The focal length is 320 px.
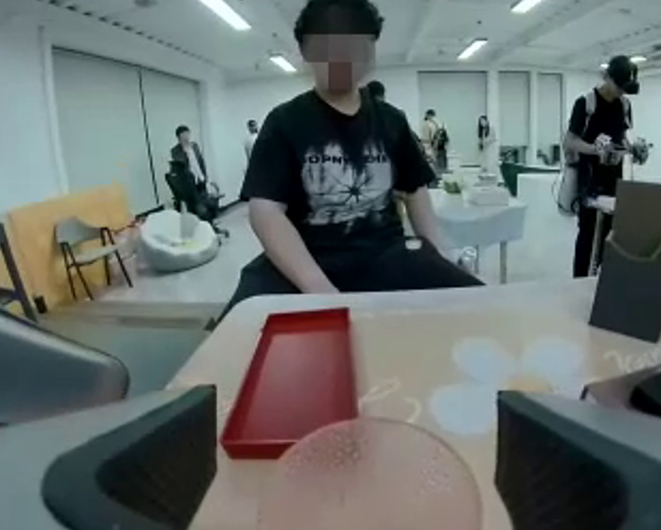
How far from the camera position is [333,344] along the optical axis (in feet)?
1.14

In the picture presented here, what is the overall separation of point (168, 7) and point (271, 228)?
11.606ft

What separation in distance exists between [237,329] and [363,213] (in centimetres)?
50.7

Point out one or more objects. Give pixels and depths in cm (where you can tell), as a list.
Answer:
- red tray (295, 376): 30.5 cm
- cup (368, 509)

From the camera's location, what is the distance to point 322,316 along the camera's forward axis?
39.2cm

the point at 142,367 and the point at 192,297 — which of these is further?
the point at 192,297

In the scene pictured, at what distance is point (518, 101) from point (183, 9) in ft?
15.48

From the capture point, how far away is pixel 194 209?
3.64m

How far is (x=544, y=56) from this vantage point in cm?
381.2

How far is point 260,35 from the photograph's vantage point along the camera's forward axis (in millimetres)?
3678

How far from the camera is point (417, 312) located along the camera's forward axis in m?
0.39

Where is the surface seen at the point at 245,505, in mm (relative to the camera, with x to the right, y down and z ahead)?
(-56, 156, 186)

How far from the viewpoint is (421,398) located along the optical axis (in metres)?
0.26

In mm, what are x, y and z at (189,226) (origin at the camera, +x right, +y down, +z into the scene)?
(-1589, -413, 3499)

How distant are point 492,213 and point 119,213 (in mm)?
3588

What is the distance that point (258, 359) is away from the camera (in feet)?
1.08

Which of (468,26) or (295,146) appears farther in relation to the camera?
(468,26)

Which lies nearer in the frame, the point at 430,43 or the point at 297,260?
the point at 297,260
